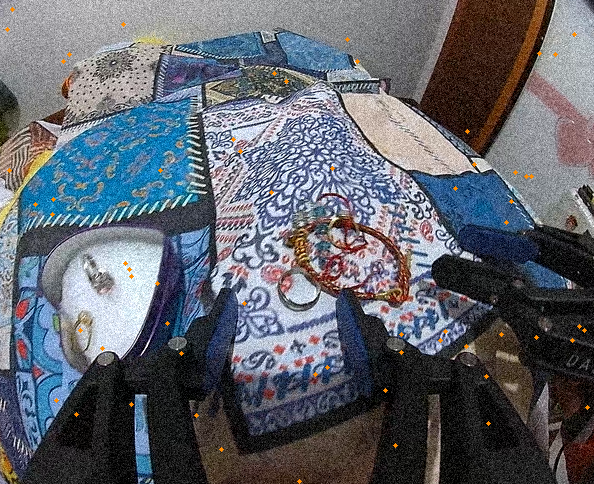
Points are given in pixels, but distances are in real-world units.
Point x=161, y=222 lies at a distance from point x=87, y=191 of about 9.9cm.
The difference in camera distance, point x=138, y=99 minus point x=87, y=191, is 18.9cm.
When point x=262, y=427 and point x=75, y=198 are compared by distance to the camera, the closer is point x=262, y=427.
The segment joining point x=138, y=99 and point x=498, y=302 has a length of 57.7cm.
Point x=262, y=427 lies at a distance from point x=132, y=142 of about 27.5cm.
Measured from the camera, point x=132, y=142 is 21.4cm away.
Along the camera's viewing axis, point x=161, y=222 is 18.1cm out.
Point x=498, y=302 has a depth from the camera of 8.9cm.
